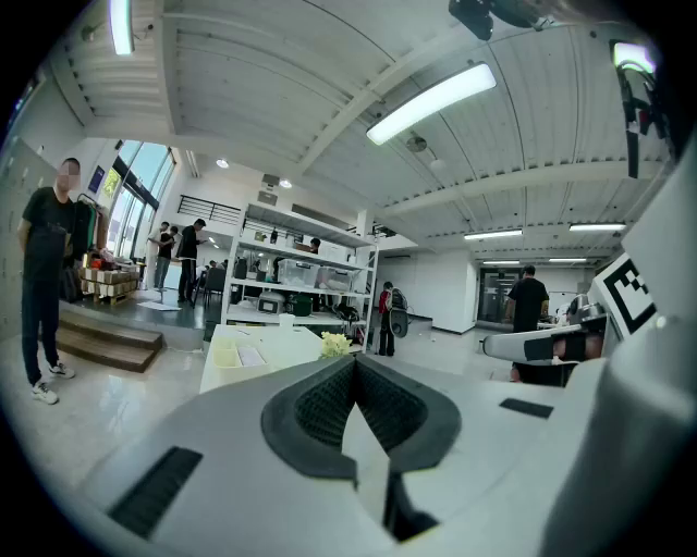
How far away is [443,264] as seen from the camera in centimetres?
514.5

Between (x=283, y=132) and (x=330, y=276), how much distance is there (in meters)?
1.927

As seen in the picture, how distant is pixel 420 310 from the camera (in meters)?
5.439

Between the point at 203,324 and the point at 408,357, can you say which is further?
the point at 408,357

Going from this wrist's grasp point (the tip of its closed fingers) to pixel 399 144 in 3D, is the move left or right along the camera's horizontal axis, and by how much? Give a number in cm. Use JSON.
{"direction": "right", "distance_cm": 57.1}

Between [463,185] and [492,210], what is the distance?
1099 mm

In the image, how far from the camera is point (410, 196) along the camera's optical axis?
2.726 meters

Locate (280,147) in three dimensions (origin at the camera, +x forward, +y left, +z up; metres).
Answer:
(1.820, 0.970, 1.757)

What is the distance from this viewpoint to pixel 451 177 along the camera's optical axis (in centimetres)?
200.3

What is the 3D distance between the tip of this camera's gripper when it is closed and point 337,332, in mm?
2534

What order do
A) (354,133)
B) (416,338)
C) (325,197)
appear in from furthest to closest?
(416,338), (325,197), (354,133)

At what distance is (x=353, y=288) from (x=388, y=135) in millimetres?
2298

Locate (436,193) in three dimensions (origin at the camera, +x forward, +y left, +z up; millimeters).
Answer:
(2414, -1427, 1376)

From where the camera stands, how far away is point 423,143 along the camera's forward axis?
1.193 metres

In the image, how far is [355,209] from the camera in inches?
117.63

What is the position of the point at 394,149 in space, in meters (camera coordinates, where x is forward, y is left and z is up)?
(1.736, -0.549, 1.579)

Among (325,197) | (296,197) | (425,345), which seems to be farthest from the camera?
(296,197)

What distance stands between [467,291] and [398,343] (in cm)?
323.4

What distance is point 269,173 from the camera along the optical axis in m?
2.051

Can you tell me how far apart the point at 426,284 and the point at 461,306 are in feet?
4.505

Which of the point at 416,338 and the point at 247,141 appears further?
the point at 416,338

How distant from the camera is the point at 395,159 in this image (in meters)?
1.902

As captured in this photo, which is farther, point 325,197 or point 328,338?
point 325,197

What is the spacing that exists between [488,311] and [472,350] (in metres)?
3.887

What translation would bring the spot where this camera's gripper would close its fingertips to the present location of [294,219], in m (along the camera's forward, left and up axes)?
(1.757, 0.689, 0.726)

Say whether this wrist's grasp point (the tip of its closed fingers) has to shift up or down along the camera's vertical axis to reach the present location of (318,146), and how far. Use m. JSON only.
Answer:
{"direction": "up", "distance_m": 1.631}

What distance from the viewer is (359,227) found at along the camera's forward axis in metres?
3.079
